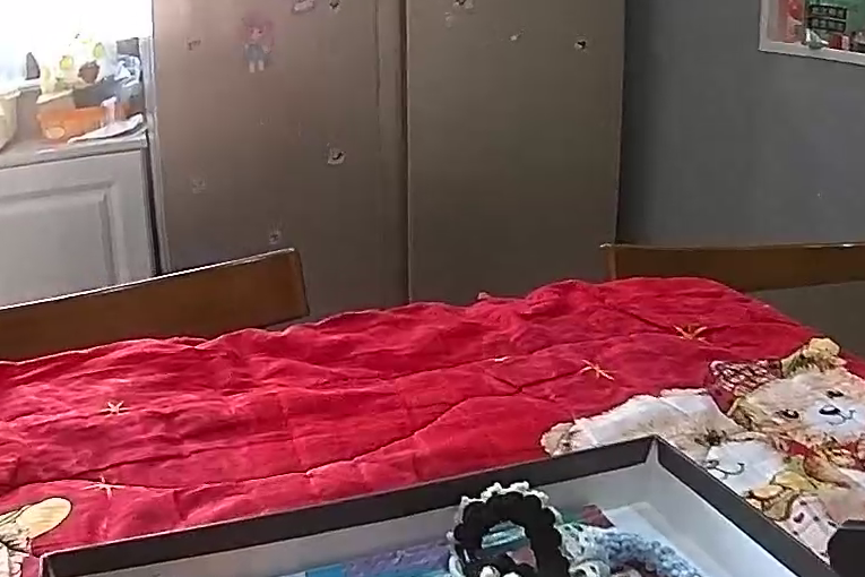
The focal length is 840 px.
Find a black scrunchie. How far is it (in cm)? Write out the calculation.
Position in the image: (504, 507)
Endpoints: (455, 523), (565, 558)
Apparent size = sqrt((565 - 455)^2 + (558 - 523)^2) = 115 px
Real size: about 5.4 cm
Depth = focal length * real size / apparent size = 840 * 5.4 / 115 = 39.4 cm
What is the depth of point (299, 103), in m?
1.403
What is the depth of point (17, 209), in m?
1.632
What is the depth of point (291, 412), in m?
0.551
